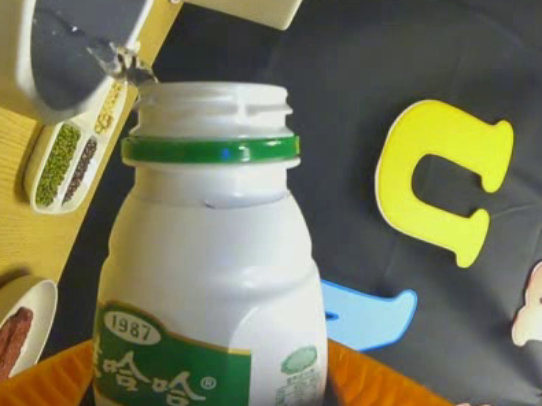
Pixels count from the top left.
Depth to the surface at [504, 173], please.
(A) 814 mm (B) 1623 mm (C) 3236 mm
A
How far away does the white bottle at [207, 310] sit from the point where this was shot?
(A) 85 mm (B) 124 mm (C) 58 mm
A
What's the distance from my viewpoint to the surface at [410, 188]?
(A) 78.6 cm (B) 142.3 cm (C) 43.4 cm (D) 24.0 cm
A
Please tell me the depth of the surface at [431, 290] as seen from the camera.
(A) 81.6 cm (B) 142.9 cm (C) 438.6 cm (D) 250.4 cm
A
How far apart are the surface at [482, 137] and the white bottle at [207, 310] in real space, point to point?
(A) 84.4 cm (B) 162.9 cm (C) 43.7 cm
A
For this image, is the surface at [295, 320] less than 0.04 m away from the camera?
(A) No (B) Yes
A
